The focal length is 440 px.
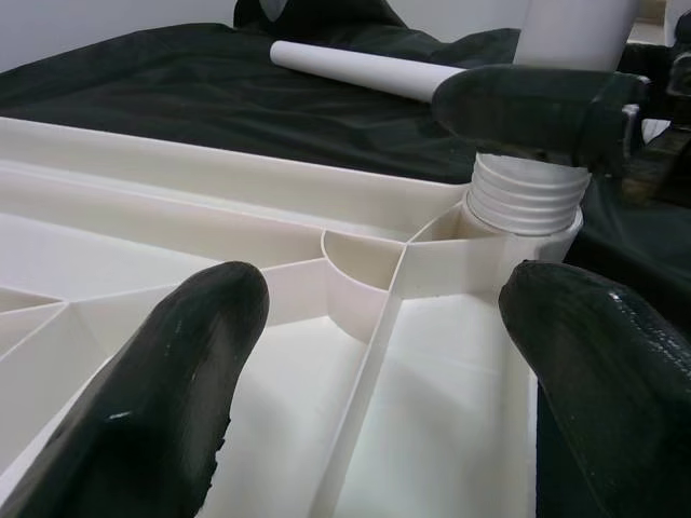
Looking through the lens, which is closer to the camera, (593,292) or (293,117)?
(593,292)

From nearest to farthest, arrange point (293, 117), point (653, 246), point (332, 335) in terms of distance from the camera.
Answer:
point (332, 335) → point (653, 246) → point (293, 117)

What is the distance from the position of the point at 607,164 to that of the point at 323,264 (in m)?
0.115

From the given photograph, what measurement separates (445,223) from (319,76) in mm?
347

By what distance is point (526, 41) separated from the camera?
16.1cm

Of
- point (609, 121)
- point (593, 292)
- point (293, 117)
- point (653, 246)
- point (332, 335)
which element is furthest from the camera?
point (293, 117)

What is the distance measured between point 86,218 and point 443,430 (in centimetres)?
22.9

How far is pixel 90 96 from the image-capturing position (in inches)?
18.68

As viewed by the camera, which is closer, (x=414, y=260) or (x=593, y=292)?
(x=593, y=292)

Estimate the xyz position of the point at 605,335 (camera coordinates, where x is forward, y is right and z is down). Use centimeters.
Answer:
(6.9, 4.1, 1.3)

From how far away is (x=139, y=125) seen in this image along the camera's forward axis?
411mm

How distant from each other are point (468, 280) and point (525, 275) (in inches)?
4.67

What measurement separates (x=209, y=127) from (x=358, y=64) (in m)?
0.163

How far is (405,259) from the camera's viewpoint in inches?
8.00

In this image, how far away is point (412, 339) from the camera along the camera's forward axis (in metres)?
0.196

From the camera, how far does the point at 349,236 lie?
0.698ft

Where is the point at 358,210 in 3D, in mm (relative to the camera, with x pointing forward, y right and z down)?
(261, 6, -27)

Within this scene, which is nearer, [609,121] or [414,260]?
[609,121]

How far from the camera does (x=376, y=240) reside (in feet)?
0.692

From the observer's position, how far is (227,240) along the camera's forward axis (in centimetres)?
23.2

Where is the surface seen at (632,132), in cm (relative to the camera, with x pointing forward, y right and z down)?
(12.8, 8.3, -3.7)

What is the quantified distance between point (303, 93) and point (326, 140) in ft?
0.398

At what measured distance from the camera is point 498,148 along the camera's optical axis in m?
0.160
